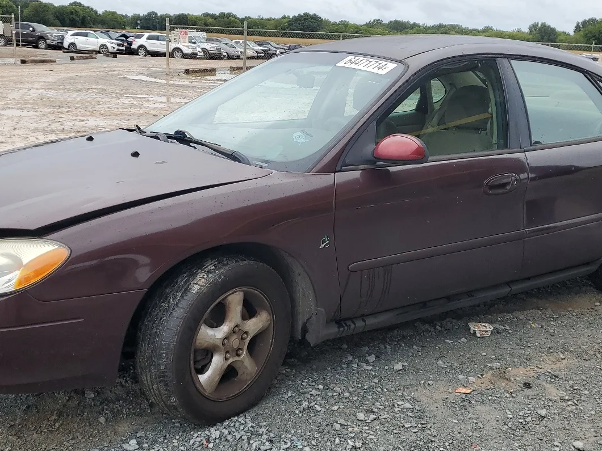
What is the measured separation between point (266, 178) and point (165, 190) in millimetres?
468

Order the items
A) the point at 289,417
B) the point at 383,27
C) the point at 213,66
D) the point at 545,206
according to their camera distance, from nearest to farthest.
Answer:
the point at 289,417 < the point at 545,206 < the point at 213,66 < the point at 383,27

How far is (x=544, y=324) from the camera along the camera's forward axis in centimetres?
449

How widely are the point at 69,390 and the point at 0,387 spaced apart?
0.43 meters

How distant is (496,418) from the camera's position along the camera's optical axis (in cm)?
337

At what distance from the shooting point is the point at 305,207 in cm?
331

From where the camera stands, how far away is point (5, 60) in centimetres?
3192

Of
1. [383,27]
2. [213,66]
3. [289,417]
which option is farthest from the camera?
[383,27]

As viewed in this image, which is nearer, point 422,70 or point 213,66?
point 422,70

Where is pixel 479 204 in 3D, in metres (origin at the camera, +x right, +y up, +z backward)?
(0.93, 0.11, -3.88)

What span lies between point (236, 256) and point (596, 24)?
7591 cm

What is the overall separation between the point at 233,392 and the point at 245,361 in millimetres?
145

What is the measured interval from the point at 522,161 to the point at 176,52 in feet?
133

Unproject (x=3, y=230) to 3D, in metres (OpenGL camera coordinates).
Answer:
(-1.13, -0.02, -2.83)

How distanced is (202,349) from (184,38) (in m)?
24.3

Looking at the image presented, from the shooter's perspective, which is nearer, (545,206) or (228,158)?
(228,158)

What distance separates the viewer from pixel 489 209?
3932 mm

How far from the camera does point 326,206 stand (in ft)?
11.0

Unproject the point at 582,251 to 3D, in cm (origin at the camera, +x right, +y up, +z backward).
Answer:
(169, -16, -447)

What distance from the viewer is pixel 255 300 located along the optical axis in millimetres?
3242

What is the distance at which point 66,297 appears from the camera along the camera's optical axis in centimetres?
275

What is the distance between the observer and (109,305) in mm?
2842

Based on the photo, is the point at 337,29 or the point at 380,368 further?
the point at 337,29
